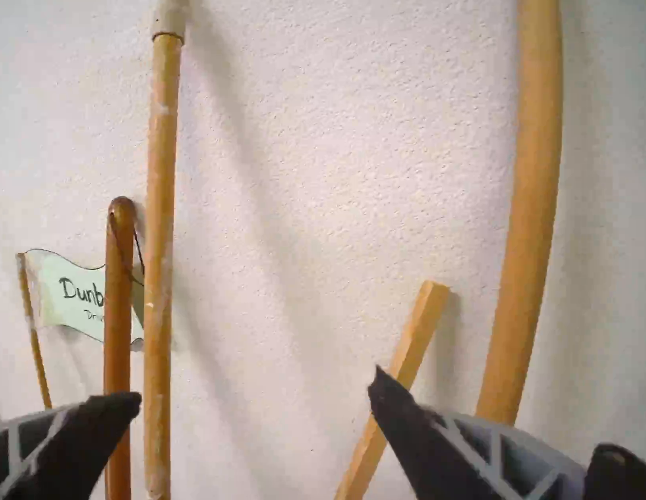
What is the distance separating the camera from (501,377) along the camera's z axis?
0.955 feet

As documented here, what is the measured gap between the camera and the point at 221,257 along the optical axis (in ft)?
1.44

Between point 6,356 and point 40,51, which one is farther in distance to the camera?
point 6,356

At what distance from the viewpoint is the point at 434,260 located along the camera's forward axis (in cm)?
38.4

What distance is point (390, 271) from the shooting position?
397 mm

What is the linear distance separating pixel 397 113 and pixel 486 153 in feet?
0.27

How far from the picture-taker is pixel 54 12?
14.86 inches

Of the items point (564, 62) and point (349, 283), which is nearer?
point (564, 62)

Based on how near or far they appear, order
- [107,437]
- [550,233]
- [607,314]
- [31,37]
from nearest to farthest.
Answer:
[107,437] → [550,233] → [607,314] → [31,37]

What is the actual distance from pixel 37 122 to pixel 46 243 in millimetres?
175

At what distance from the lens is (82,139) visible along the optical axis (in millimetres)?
427

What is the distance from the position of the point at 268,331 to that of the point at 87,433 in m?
0.39

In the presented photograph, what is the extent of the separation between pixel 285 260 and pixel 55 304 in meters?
0.40

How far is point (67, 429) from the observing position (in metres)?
0.07

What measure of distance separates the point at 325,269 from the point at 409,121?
161mm

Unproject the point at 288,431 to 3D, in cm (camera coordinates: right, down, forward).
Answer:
(-4.1, 24.9, 50.8)

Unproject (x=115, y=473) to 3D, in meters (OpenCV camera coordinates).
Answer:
(-0.234, 0.258, 0.378)

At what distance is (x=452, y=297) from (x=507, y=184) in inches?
4.53

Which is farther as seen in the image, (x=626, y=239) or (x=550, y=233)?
(x=626, y=239)

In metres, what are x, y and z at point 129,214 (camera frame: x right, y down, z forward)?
(-0.223, -0.047, 0.427)

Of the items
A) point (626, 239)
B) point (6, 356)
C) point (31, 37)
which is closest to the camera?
point (626, 239)

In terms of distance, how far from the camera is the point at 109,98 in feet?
1.32

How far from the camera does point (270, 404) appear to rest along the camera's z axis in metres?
0.50
